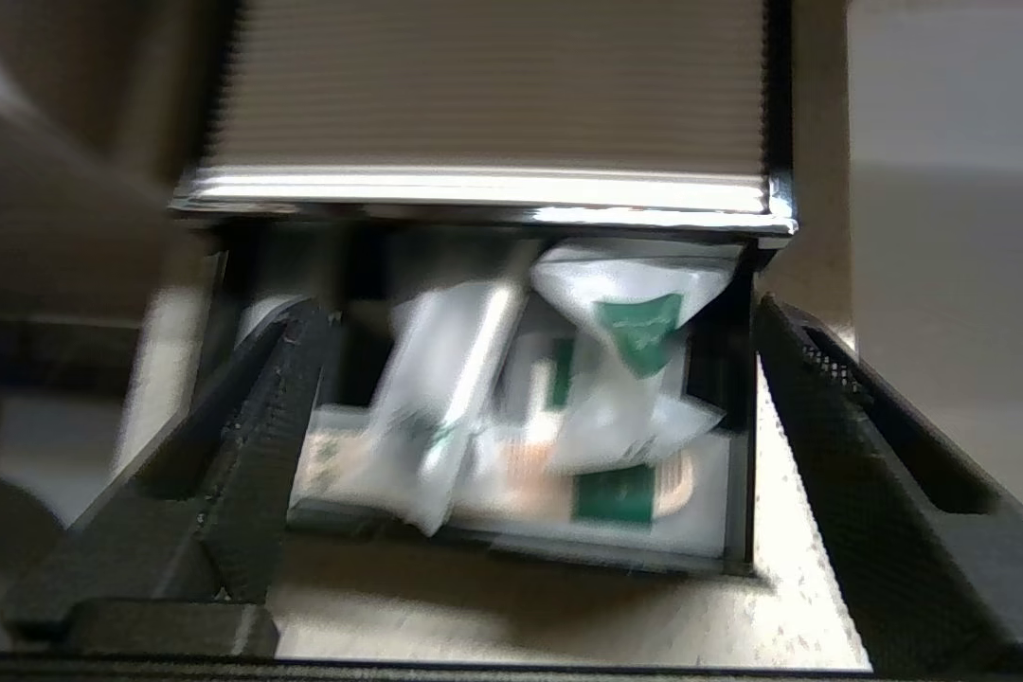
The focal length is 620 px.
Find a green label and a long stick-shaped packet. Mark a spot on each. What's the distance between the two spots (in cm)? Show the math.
Green label: at (633, 328), depth ~ 20.0 cm
Long stick-shaped packet: at (454, 379), depth ~ 21.7 cm
Offset across the image ~ 6.1 cm
Depth offset = 21.7 - 20.0 = 1.7 cm
Distance = sqrt(offset across the image**2 + depth offset**2) = sqrt(6.1**2 + 1.7**2) = 6.3 cm
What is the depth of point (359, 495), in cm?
22.5
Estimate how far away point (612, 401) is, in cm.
21.0
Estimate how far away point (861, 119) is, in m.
0.352
